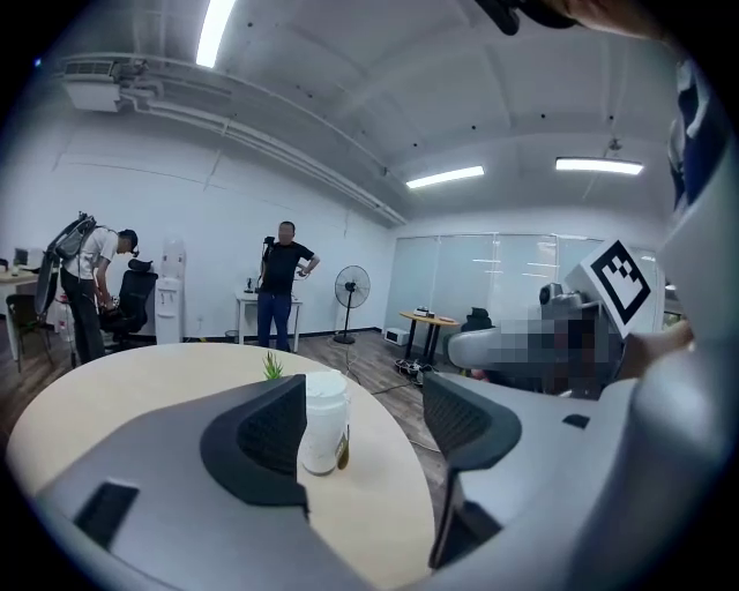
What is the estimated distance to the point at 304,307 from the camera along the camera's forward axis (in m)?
2.890

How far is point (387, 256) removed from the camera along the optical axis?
4338 millimetres

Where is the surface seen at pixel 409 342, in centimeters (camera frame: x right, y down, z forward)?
(65.1, 81.8, 281.1)

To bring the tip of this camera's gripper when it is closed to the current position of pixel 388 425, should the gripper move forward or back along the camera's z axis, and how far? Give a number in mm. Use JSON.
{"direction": "forward", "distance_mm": 278}

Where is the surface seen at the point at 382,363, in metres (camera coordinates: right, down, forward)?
(0.185, 1.039, 2.483)

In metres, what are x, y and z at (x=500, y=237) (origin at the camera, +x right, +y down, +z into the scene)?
(2.428, -1.051, 2.731)

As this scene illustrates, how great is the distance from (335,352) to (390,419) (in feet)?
7.621

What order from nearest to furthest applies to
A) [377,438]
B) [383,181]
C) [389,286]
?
[377,438], [383,181], [389,286]

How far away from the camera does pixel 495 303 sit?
2699mm

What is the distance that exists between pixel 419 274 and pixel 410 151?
2.500 meters

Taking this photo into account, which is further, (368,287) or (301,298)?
(368,287)

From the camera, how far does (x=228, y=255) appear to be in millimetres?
1933

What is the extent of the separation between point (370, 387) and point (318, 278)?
2026 millimetres

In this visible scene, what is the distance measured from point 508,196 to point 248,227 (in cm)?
459.5

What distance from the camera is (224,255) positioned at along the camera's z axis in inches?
74.73

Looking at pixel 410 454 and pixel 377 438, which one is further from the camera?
pixel 377 438

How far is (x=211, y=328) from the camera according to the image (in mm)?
1832

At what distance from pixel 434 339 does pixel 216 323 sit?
3.227 m

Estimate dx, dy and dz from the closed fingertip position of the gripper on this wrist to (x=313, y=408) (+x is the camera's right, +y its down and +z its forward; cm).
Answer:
(-8.3, 9.8, 8.9)

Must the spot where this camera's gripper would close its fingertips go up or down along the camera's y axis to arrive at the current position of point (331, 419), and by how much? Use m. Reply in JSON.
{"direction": "down", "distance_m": 0.123}

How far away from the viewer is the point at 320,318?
3.144 metres

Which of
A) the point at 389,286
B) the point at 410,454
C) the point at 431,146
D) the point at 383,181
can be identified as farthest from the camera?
the point at 389,286

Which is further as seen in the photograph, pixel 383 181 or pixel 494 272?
pixel 383 181

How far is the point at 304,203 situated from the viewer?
8.786 ft

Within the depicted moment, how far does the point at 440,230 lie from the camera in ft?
11.679

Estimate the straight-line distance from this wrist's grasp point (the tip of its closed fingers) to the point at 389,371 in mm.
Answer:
2398

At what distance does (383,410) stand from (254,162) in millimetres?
3256
